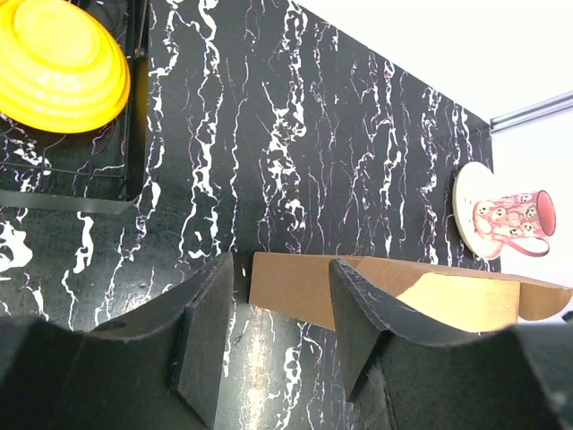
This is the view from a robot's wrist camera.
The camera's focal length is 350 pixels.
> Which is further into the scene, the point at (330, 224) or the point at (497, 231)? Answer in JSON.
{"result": "point at (497, 231)"}
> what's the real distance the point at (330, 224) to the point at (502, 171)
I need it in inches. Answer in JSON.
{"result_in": 24}
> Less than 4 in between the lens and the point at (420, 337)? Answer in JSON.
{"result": true}
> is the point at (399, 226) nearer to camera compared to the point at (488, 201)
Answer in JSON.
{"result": true}
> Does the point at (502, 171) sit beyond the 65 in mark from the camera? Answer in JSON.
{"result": false}
